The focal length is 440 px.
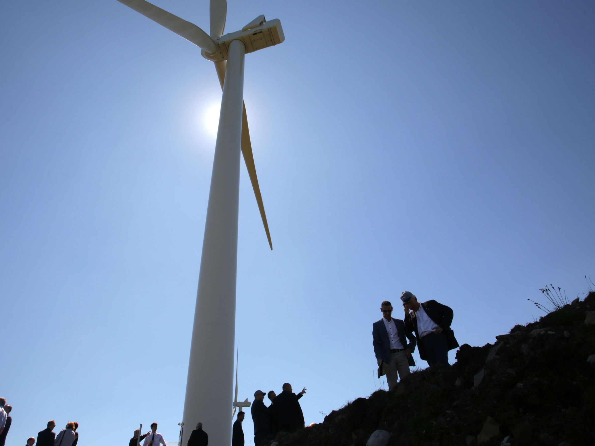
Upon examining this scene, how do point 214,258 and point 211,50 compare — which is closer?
point 214,258

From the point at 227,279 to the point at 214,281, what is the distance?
0.35 meters

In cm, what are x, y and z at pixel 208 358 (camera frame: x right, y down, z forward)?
(-215, 325, 1067)

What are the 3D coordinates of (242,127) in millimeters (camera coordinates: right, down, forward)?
(-2137, -3658, 16681)

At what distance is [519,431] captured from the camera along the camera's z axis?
4861 millimetres

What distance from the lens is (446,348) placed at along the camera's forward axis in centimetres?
881

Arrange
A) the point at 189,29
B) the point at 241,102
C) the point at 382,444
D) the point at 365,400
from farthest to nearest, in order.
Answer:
1. the point at 189,29
2. the point at 241,102
3. the point at 365,400
4. the point at 382,444

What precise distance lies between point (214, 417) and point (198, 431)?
752mm

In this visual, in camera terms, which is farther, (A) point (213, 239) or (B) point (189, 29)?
(B) point (189, 29)

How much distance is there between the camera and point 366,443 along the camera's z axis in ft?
20.9

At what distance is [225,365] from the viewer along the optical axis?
10.9 m

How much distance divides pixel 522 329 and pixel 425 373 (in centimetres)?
168

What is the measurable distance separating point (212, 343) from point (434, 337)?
523cm

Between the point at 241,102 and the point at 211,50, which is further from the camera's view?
the point at 211,50

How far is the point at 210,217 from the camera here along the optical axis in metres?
12.9

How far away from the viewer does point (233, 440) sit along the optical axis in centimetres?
1239

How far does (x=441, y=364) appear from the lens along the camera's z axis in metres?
7.96

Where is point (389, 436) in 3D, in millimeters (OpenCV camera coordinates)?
(1249, 2907, 6196)

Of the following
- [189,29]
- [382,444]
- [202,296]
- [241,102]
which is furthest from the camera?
[189,29]

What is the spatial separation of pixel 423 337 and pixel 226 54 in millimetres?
16069

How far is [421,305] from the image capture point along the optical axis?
941cm

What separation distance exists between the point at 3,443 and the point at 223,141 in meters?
10.1

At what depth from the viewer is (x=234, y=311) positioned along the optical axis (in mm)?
11841
